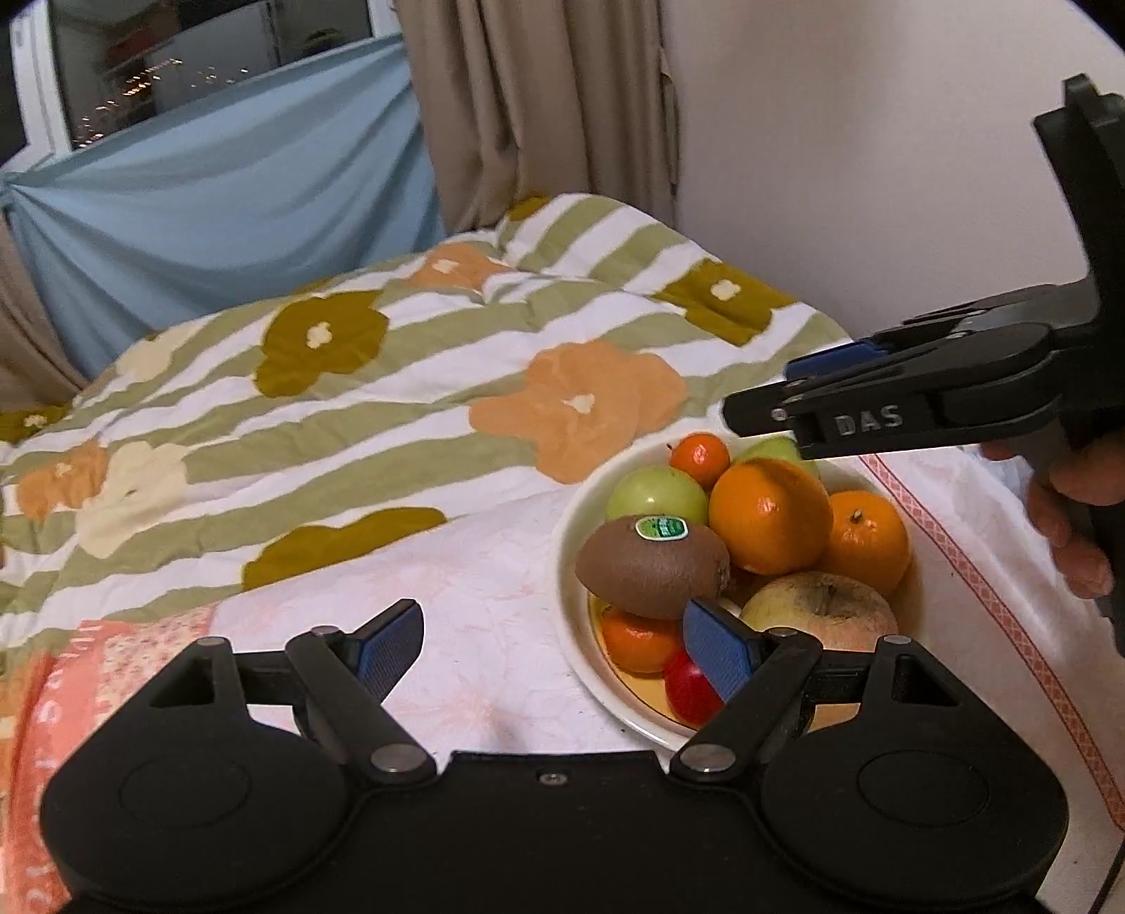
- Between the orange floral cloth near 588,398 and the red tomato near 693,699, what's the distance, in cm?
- About 51.5 cm apart.
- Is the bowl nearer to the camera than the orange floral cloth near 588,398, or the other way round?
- Looks like the bowl.
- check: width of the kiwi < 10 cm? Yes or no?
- Yes
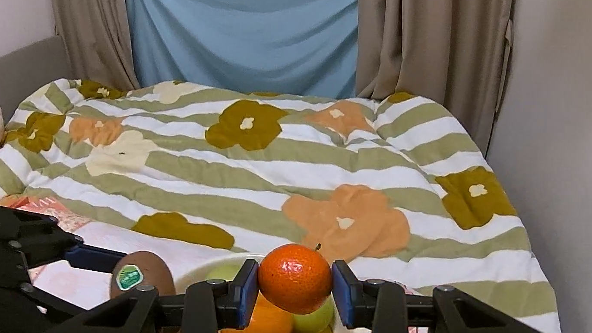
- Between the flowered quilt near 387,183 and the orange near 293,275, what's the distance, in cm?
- About 67.7 cm apart.
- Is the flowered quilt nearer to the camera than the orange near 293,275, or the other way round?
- Looks like the orange.
